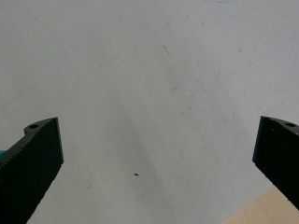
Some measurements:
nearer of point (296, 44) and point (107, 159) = point (107, 159)
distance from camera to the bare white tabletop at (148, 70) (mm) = 212
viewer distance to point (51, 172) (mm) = 85
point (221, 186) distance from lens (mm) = 218
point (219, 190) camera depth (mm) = 217
